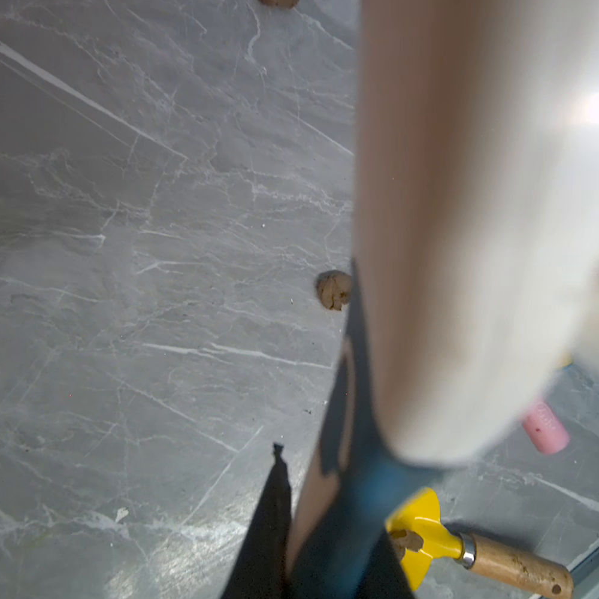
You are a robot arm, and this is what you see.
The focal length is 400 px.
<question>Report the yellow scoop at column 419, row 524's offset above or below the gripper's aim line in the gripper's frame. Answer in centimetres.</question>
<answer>20 down</answer>
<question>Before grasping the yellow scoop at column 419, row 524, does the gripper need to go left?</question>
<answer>No</answer>
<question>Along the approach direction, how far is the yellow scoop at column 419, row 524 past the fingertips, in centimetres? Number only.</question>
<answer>11</answer>
